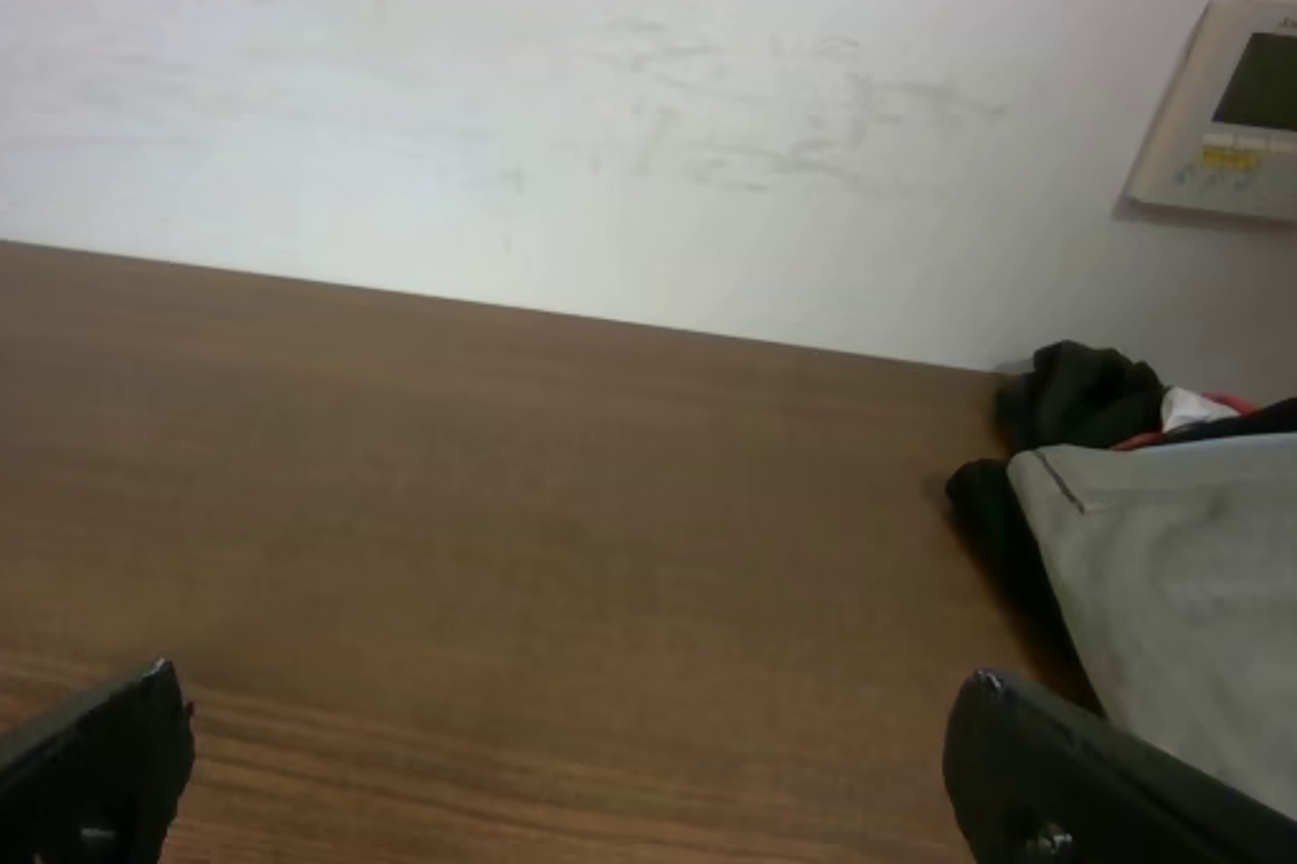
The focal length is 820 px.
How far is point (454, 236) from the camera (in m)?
0.611
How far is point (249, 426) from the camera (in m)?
0.452
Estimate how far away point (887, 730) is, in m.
0.315
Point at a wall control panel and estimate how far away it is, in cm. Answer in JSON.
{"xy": [1280, 105], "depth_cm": 52.2}
